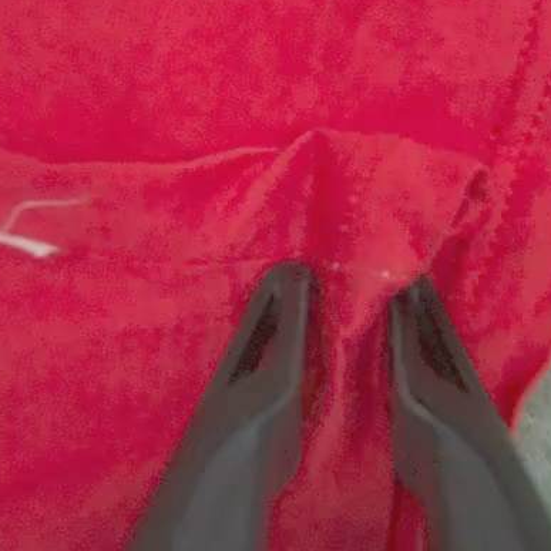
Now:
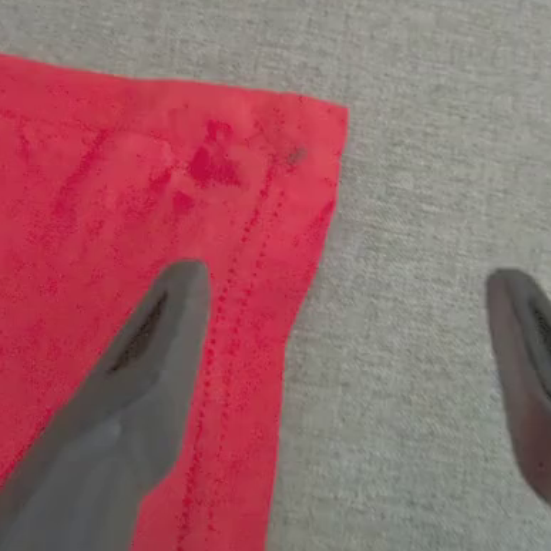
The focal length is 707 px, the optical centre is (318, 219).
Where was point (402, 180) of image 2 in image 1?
out of view
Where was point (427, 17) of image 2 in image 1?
out of view
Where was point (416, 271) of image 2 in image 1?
out of view
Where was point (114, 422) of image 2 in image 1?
on the gripper
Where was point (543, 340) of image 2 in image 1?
on the gripper
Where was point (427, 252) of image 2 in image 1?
out of view
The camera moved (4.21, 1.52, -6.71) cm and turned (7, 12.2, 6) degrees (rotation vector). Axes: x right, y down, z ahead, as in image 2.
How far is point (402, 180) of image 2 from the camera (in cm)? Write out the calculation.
In image 1: out of view, so can't triangulate
Depth ~ 17.8 cm
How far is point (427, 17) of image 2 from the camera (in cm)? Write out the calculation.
In image 1: out of view, so can't triangulate
Depth ~ 19.9 cm
